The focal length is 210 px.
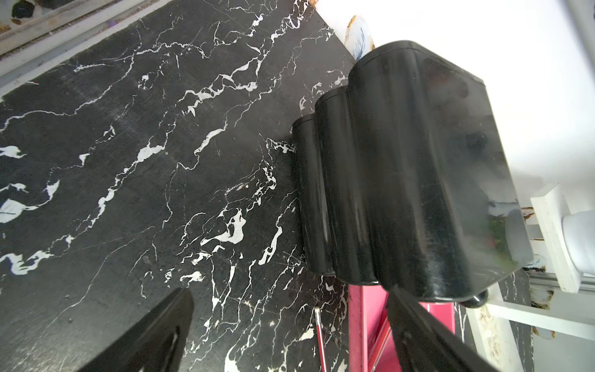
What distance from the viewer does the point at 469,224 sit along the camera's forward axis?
0.157m

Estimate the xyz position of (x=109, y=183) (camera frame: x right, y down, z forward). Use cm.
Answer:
(-17.9, 0.1, 20.5)

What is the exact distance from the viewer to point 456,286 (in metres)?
0.139

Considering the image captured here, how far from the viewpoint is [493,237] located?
17.1 centimetres

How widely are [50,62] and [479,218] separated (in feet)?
1.367

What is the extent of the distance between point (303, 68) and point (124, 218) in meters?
0.330

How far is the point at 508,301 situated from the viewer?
1.804 ft

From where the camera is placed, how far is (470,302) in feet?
0.607

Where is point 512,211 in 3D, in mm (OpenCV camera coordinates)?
(213, 27, 200)

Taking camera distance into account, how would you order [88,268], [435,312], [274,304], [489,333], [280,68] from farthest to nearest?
[489,333] > [280,68] > [435,312] > [274,304] > [88,268]

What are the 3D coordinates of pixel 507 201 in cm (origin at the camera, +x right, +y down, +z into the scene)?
(20.7, 1.8, 19.9)

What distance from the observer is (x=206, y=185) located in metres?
0.248

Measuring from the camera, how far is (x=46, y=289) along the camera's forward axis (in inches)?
6.73

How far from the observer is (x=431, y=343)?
7.1 centimetres

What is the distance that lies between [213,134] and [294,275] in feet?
0.661

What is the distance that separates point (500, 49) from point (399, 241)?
0.416m

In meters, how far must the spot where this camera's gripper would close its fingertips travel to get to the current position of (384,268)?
0.107

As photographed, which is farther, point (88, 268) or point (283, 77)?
point (283, 77)

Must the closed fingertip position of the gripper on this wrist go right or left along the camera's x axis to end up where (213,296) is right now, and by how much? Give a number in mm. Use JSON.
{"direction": "left", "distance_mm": 85}

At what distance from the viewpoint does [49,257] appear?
175 millimetres

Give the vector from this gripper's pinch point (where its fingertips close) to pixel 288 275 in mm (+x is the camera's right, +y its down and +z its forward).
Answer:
(-4, 64, 179)

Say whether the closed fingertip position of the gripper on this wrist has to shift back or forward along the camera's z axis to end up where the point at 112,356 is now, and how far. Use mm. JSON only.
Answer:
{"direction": "back", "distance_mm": 37}

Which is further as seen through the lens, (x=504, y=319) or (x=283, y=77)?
(x=504, y=319)

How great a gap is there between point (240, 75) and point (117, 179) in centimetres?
19.8

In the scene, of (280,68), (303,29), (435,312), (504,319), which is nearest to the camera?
(435,312)

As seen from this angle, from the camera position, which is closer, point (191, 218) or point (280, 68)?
point (191, 218)

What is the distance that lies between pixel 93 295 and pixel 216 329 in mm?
116
